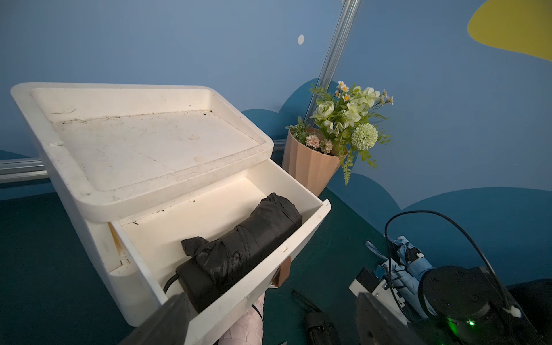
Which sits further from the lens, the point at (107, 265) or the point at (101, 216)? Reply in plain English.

Farther: the point at (107, 265)

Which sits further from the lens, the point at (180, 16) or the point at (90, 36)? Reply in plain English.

Farther: the point at (180, 16)

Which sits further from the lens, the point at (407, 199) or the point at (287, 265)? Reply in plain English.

Farther: the point at (407, 199)

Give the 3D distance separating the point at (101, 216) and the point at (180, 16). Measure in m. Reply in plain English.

It's about 0.422 meters.

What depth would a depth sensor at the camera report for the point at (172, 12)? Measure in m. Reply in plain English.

The depth is 0.388 meters.

